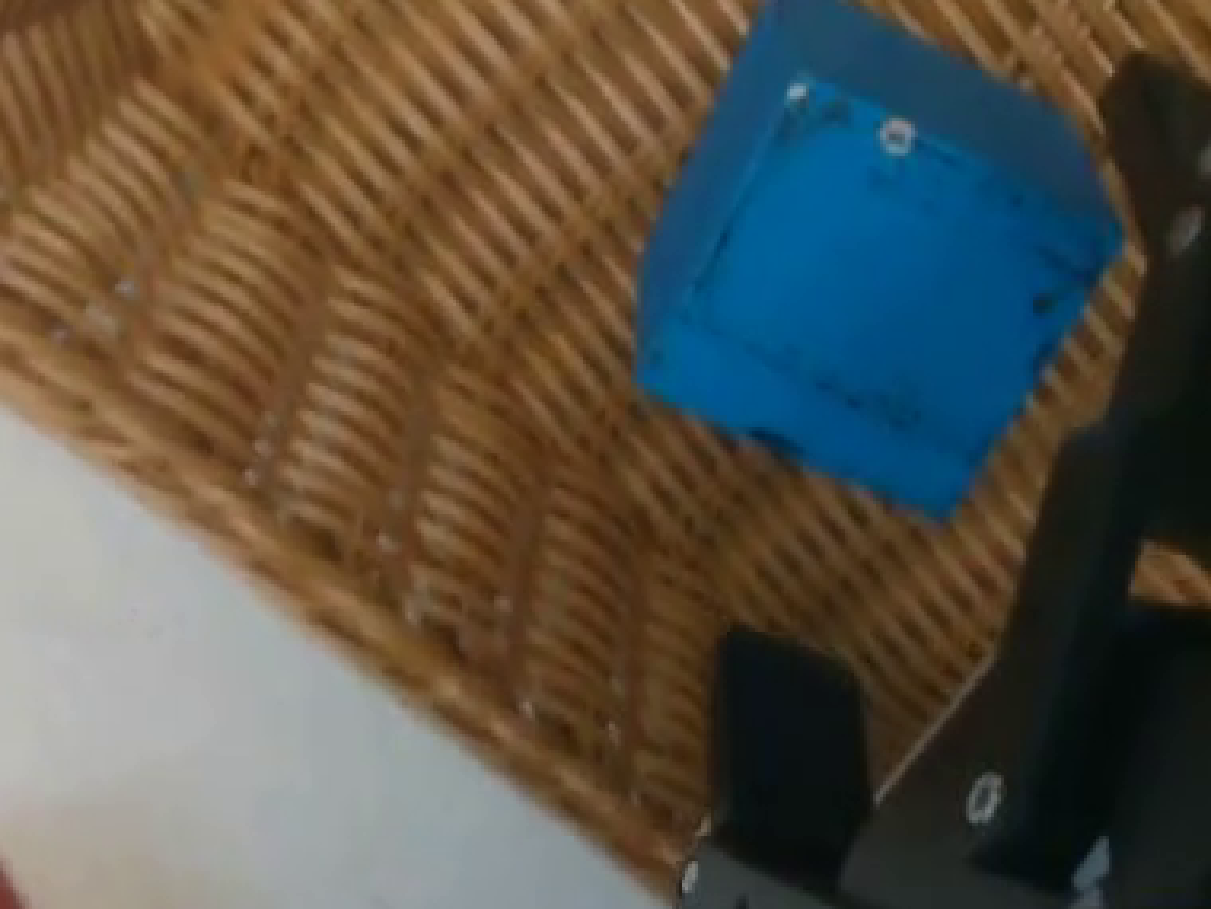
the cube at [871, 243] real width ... 61 mm
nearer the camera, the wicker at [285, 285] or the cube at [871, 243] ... the cube
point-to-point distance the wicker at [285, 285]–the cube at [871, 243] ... 98 mm
